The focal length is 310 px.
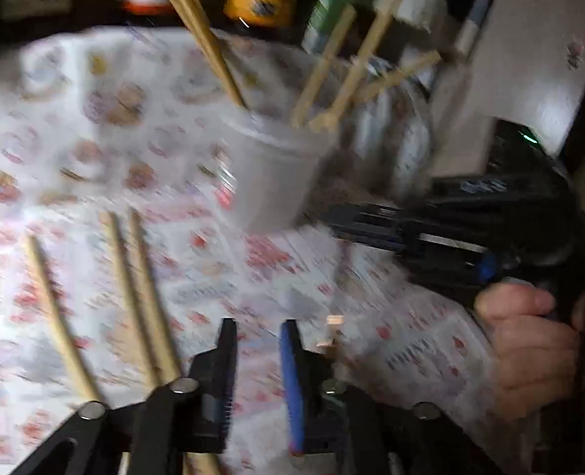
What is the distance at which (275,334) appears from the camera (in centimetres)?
18.9

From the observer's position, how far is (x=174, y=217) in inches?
9.59

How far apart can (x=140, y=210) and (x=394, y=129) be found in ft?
1.151

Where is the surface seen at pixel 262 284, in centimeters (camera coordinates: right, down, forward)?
(-2.1, 3.4, 21.8)

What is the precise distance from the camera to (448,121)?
0.374 meters

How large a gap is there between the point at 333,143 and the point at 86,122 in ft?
0.632

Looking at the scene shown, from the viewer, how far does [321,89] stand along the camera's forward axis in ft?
0.952

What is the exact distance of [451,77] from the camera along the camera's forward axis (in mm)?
350

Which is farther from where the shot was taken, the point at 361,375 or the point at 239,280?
the point at 239,280

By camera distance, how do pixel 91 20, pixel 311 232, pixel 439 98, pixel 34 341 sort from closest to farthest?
pixel 34 341 → pixel 91 20 → pixel 311 232 → pixel 439 98

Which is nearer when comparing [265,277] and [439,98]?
[265,277]

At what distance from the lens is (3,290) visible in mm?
134

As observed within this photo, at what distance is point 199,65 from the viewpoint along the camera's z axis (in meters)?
0.209

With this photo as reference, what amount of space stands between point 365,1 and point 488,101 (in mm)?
201

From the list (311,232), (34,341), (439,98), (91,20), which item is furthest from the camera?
(439,98)

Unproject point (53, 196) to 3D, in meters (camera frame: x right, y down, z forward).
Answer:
(-0.206, -0.038, 0.204)

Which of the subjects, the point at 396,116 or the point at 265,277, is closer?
the point at 265,277

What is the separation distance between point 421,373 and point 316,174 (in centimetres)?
17.6

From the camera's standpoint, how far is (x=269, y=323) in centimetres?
19.5

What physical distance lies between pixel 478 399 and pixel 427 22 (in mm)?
361

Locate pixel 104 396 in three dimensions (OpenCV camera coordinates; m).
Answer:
(-0.097, 0.084, 0.121)

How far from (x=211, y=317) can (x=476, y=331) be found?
248mm

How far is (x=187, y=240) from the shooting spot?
0.229m
